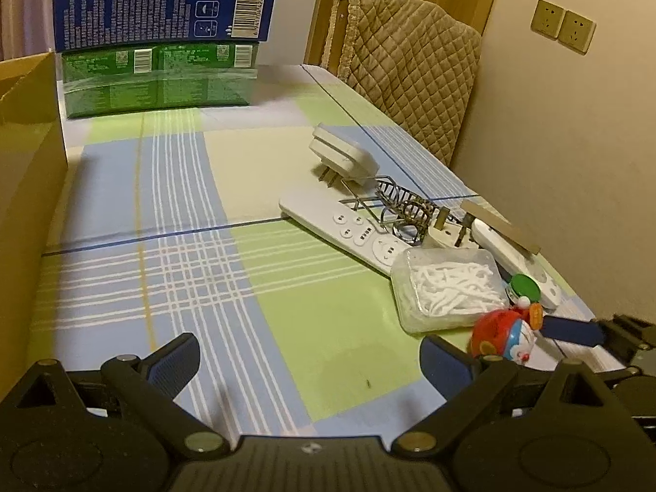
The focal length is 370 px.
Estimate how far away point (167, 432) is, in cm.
6.1
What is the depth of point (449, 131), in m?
0.868
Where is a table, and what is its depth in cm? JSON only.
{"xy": [183, 251], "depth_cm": 26.9}
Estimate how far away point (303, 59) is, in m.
0.703
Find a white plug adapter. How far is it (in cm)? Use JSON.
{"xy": [342, 154], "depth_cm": 33.7}
